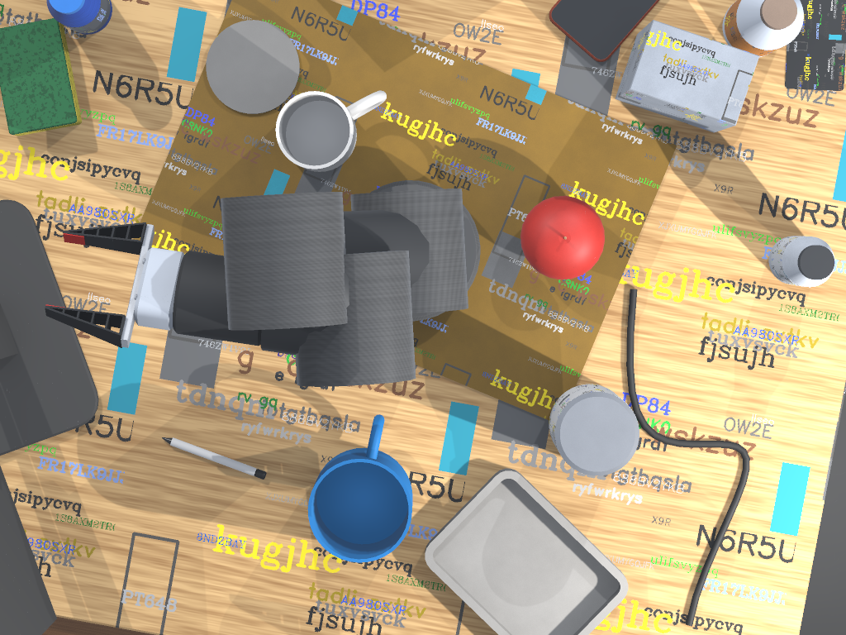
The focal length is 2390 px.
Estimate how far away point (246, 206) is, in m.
1.875
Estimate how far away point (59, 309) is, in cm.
194.2
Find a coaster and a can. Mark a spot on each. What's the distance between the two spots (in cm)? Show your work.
Coaster: at (253, 67), depth ≈ 218.6 cm
Can: at (594, 430), depth ≈ 209.2 cm
Gap across the image ≈ 44.7 cm
Depth gap = 218.6 - 209.2 = 9.4 cm
Straight-line distance = sqrt(gap across the image^2 + depth gap^2) = sqrt(44.7^2 + 9.4^2) = 45.7 cm
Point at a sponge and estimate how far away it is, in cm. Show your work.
Position in the image: (37, 78)
Opposite edges: (25, 23), (46, 130)
Size in pixels = sqrt((46 - 25)^2 + (130 - 23)^2) = 109 px
Actual size ≈ 9.8 cm
Depth = focal length * actual size / size in pixels = 2390 * 9.8 / 109 = 214.9 cm
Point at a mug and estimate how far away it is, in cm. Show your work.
Position in the image: (361, 503)
Opposite edges: (321, 545), (401, 466)
Size in pixels = sqrt((401 - 321)^2 + (545 - 466)^2) = 112 px
Actual size ≈ 10.1 cm
Depth = focal length * actual size / size in pixels = 2390 * 10.1 / 112 = 215.5 cm
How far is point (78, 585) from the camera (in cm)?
221.0
